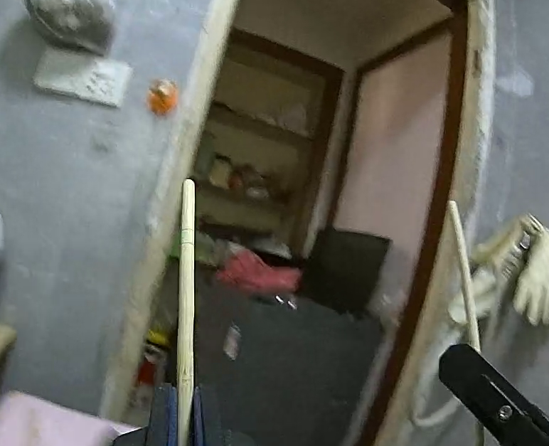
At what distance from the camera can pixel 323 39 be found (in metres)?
2.256

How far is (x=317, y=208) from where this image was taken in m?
2.194

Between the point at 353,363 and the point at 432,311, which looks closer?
the point at 432,311

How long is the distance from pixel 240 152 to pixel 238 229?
400mm

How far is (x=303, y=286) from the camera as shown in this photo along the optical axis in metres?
1.801

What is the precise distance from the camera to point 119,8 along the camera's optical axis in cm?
76.8

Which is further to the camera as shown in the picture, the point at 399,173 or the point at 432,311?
the point at 399,173

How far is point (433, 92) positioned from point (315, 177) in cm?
83.5

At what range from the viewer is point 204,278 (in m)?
2.066

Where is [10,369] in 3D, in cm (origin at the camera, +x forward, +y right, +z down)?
(69.5, -50.3, 27.7)

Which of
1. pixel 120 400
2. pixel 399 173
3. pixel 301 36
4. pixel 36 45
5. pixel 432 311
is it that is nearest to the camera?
pixel 36 45

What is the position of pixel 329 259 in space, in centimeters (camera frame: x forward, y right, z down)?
(170.9, 21.8, 13.8)

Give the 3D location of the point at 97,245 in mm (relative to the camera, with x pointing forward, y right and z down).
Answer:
(764, -326, 37)

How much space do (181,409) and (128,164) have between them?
73.7 centimetres

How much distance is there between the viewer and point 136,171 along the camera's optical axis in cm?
78.9

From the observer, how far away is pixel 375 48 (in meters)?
2.041

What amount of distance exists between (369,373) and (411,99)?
107.4 centimetres

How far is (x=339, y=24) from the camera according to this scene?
2.207 m

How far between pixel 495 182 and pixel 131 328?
0.978 metres

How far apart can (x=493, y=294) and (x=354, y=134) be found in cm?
134.4

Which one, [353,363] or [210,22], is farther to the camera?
[353,363]

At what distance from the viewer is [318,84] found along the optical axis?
7.531 ft

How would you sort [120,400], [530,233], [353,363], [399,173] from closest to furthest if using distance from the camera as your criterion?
[120,400] → [530,233] → [353,363] → [399,173]
